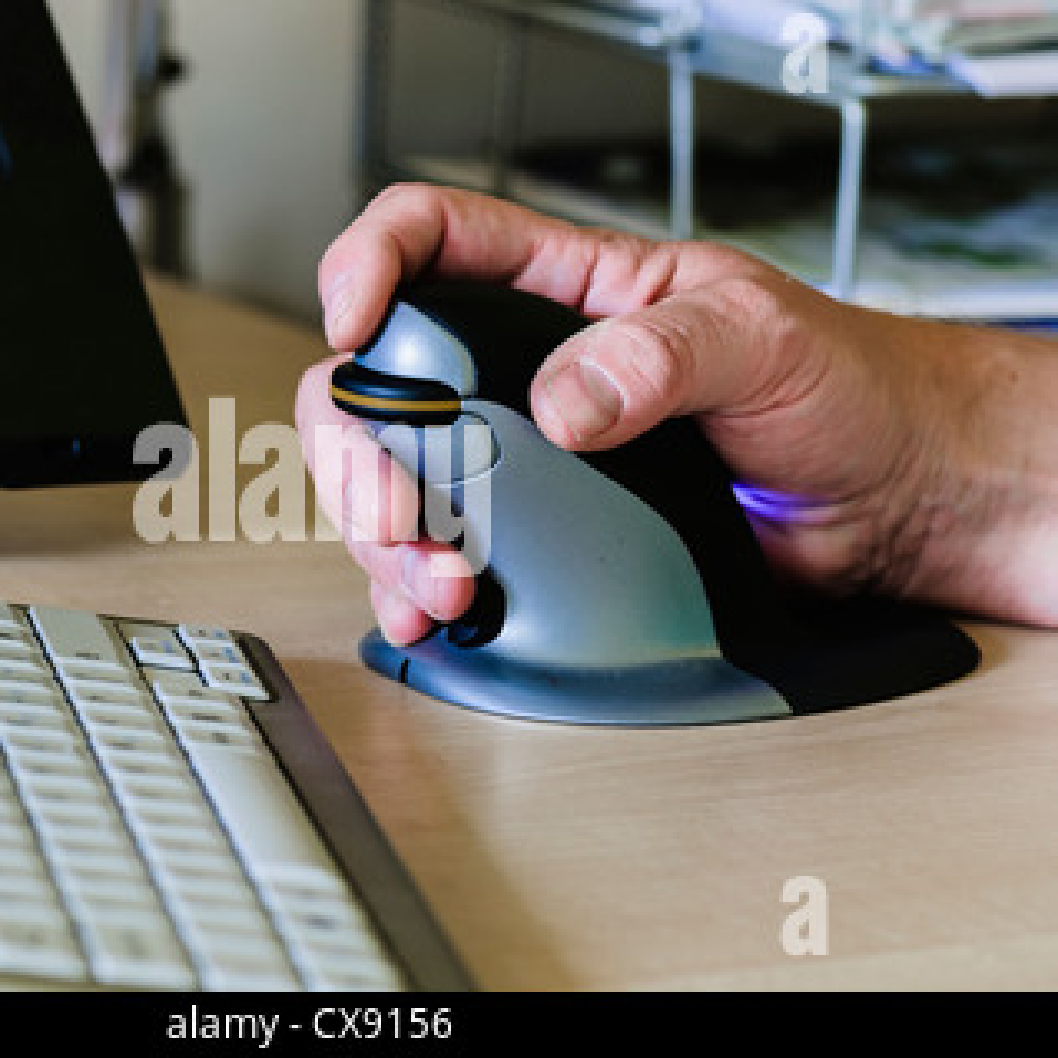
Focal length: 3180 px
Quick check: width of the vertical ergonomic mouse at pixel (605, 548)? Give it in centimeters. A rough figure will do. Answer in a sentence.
The breadth of the vertical ergonomic mouse at pixel (605, 548) is about 8 cm.
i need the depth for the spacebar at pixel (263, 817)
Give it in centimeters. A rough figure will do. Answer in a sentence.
The distance between the lens and the spacebar at pixel (263, 817) is 62 cm.
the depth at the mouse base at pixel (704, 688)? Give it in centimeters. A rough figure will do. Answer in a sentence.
The mouse base at pixel (704, 688) is at a depth of 73 cm.
